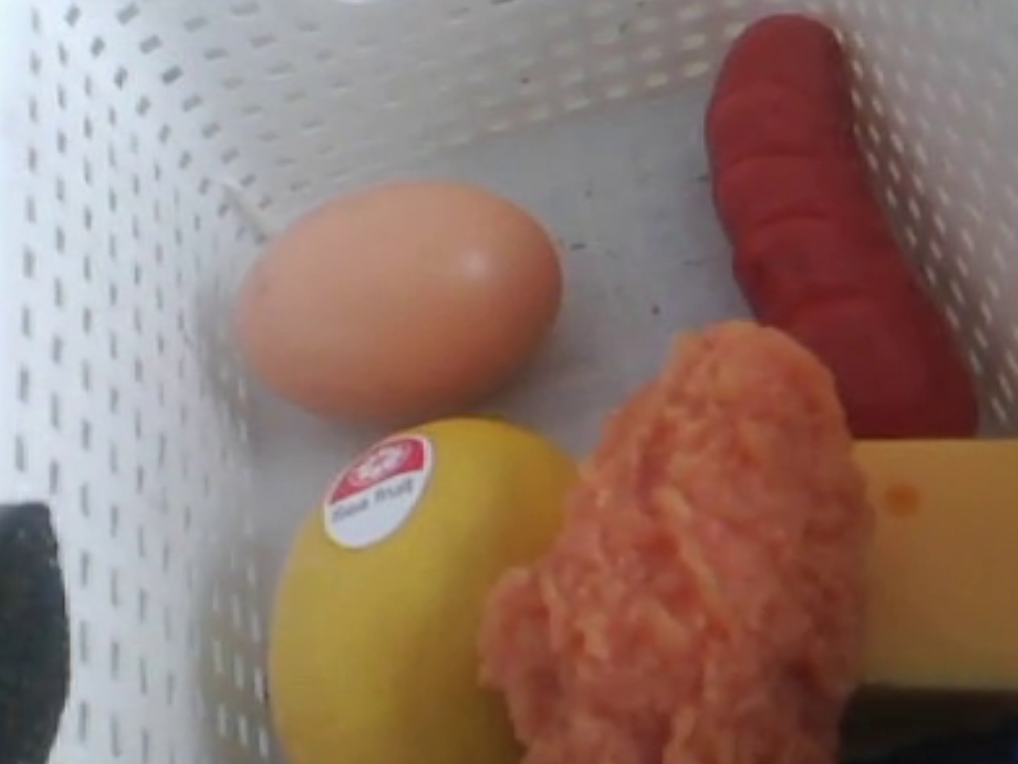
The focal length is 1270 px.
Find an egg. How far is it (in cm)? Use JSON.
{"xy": [401, 294], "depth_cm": 21.6}
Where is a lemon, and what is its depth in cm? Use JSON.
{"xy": [401, 658], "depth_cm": 16.0}
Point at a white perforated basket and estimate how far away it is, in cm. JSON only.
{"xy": [112, 219], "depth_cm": 21.0}
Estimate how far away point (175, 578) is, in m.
0.195
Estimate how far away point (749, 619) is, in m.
0.136
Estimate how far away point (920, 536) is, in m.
0.161
